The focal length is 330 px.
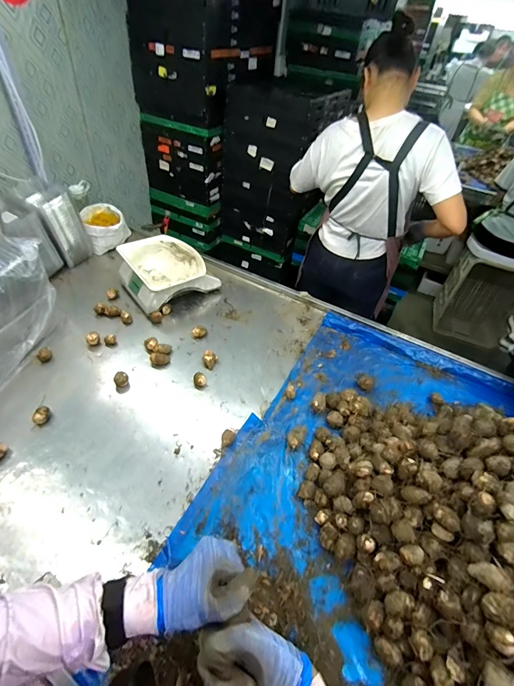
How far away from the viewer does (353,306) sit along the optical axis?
4.580ft

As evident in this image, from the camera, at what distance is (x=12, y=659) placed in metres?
0.33

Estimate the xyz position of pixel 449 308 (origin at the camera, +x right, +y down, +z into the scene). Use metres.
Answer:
(1.361, -0.249, 2.403)

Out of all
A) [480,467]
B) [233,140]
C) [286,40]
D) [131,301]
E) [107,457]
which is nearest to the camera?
[480,467]

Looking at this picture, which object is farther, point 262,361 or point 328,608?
point 262,361

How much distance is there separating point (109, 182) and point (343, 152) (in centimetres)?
104.7

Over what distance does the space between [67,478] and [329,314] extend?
34.08 inches

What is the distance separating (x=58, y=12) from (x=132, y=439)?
1.37 meters

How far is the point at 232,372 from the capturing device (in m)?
0.97

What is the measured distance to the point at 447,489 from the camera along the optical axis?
67.0 cm

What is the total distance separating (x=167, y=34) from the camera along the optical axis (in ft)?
3.88

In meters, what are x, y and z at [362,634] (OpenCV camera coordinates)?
(0.180, 0.500, 0.608)

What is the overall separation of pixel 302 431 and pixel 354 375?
0.26 meters

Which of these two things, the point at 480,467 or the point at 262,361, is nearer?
the point at 480,467

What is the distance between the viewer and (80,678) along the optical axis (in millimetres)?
530

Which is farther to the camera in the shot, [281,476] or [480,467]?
[281,476]

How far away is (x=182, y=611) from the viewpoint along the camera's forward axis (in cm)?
39.7

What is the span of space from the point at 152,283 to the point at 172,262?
12.1cm

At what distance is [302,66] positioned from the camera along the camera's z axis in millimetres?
1608

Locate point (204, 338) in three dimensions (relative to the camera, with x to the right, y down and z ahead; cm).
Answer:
(-16.7, -1.8, 103.9)

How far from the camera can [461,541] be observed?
0.61 meters

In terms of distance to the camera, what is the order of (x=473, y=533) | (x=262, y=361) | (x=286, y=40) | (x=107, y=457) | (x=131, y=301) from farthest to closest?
(x=286, y=40) → (x=131, y=301) → (x=262, y=361) → (x=107, y=457) → (x=473, y=533)

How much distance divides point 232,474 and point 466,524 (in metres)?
0.45
